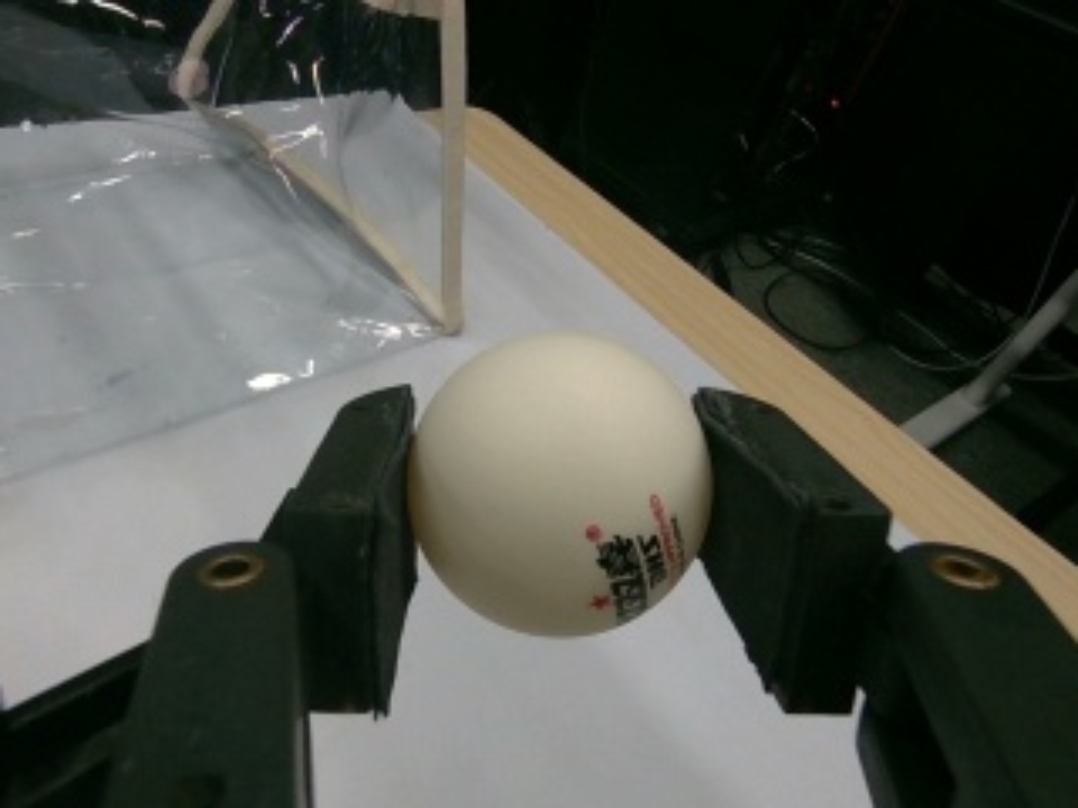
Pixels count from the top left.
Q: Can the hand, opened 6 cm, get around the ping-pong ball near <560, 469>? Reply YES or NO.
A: YES.
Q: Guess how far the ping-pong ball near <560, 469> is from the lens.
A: 8.1 cm.
